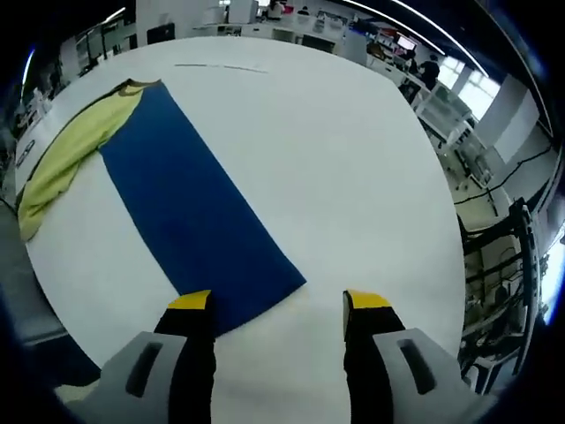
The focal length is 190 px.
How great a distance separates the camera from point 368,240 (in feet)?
0.550

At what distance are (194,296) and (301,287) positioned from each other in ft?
0.262

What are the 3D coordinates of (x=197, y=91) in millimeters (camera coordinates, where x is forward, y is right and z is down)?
(263, -150, -220)

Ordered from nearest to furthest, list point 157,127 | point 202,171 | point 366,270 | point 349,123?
point 366,270
point 202,171
point 157,127
point 349,123

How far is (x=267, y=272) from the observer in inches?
5.47

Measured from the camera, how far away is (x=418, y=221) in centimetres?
19.4

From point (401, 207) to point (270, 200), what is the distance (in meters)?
0.162

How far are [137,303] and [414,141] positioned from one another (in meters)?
0.508

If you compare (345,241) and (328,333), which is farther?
(345,241)

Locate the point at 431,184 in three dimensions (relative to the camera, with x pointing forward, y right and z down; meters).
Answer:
(0.242, 0.261, -0.049)

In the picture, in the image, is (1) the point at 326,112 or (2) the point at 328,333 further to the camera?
(1) the point at 326,112

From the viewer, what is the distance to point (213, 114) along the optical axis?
228 mm

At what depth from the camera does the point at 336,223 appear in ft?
0.563

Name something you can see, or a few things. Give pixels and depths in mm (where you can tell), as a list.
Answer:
- white worktop (353, 159): 224 mm
- garment (194, 221): 149 mm
- metal rack (499, 265)

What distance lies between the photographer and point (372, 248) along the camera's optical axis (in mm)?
164

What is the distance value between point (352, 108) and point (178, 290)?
0.396 meters

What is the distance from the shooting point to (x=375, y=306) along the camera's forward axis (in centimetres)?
7.8

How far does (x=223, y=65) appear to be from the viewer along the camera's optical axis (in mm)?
346
